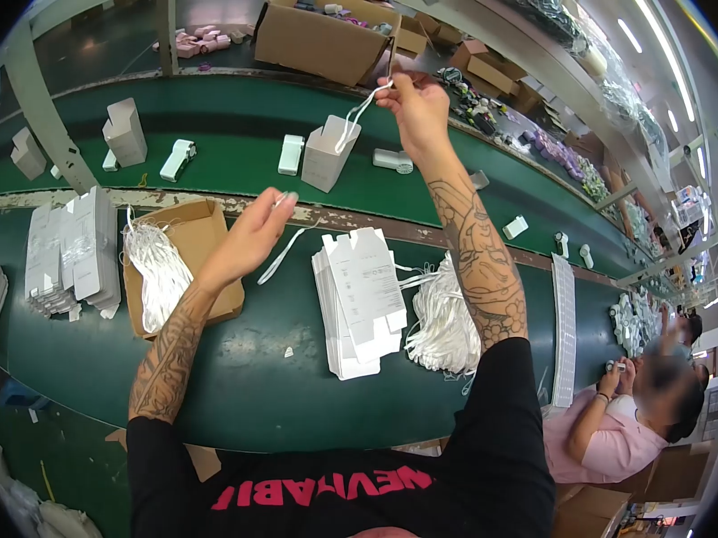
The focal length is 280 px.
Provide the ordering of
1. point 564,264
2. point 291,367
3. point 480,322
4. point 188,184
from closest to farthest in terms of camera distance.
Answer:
point 480,322 → point 291,367 → point 188,184 → point 564,264

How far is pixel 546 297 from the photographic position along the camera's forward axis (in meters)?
0.656

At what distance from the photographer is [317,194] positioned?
0.544m

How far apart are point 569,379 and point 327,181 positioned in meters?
0.850

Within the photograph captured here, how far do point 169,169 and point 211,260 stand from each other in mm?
294

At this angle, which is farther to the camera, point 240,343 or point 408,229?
point 408,229

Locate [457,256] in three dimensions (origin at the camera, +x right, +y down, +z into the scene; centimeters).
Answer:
(12.1, -1.5, 32.5)

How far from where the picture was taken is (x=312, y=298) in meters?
0.456

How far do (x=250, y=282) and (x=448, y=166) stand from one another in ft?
1.127

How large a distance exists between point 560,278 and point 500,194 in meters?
0.326

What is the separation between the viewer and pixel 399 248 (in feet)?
1.793

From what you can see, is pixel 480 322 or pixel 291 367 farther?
pixel 291 367

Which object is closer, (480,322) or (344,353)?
(480,322)

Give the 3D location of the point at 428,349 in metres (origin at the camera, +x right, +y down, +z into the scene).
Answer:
(0.125, 0.144, 0.473)

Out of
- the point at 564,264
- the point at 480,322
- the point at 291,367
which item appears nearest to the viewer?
the point at 480,322

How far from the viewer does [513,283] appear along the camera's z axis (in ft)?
0.943

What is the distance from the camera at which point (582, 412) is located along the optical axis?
0.664 meters

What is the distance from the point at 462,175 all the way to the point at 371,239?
0.174 meters

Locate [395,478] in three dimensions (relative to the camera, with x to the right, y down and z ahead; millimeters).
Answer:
(43, 238, 247)

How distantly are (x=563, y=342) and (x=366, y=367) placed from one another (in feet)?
2.115

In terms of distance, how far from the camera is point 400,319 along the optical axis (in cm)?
40.8

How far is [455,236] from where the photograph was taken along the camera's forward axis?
0.315 metres

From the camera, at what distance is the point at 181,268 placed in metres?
0.389
